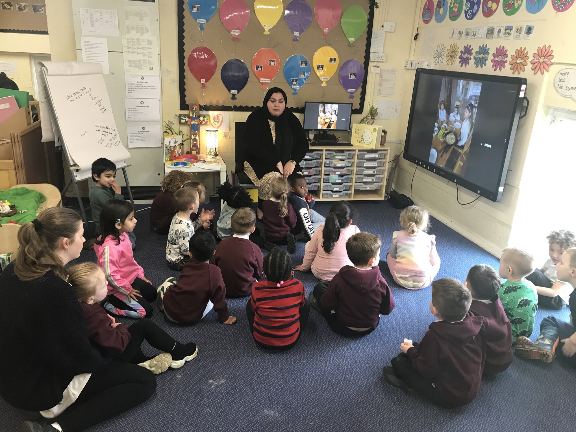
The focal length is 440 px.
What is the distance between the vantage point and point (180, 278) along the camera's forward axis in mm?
2501

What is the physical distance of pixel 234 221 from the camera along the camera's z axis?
8.96 feet

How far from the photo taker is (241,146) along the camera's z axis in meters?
4.56

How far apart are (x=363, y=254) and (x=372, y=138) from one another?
2.59 m

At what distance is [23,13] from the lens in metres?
6.03

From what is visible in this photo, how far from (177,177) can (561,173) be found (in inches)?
121

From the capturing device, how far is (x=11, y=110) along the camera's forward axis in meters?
3.74

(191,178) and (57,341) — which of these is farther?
(191,178)

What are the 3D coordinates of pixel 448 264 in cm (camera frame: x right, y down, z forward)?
(132, 40, 359)

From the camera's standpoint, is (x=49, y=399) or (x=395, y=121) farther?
(x=395, y=121)

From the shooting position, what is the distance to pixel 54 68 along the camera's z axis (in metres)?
3.57

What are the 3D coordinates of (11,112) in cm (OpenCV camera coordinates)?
(-236, -89, 374)

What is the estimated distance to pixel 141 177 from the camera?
4.65 meters

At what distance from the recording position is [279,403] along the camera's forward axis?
2081mm

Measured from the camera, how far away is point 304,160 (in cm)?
466

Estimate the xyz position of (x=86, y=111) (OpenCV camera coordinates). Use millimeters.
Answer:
(-1780, -919, 3856)

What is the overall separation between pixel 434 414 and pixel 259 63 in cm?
366

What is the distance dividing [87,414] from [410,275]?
218cm

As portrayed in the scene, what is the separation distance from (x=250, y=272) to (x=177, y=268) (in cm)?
67

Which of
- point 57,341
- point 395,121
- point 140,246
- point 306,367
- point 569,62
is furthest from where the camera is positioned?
point 395,121

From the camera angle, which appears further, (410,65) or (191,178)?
(410,65)

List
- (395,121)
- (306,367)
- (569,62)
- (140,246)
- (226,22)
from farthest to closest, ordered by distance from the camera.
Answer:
(395,121) > (226,22) > (140,246) > (569,62) > (306,367)

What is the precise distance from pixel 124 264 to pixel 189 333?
0.58 meters
